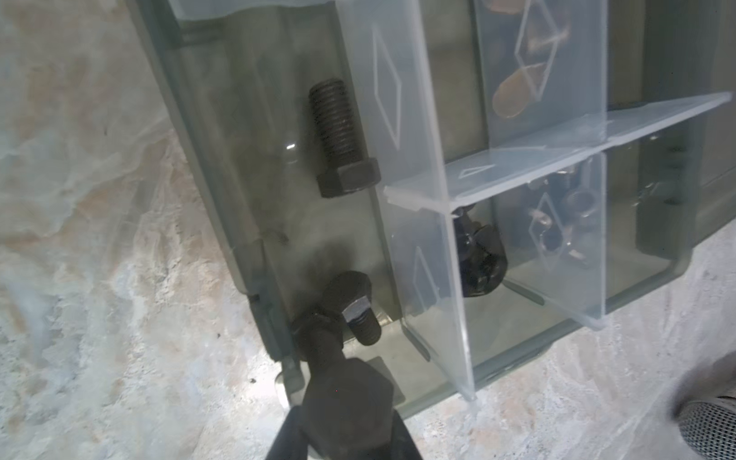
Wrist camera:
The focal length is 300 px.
the tabletop at (x=59, y=238) vs pixel (x=664, y=341) nearer camera: The tabletop at (x=59, y=238).
pixel (x=624, y=315) depth: 23.5 centimeters.
Distance (the tabletop at (x=59, y=238), pixel (x=133, y=455)): 10.2 centimeters.
less depth (pixel (x=480, y=193) vs pixel (x=505, y=0)): Pixel (x=480, y=193).
true distance pixel (x=624, y=315) to pixel (x=664, y=341): 6.1 centimeters.
closer: pixel (x=483, y=184) or pixel (x=218, y=427): Pixel (x=483, y=184).
pixel (x=218, y=427)–pixel (x=483, y=184) distance: 16.0 centimeters.
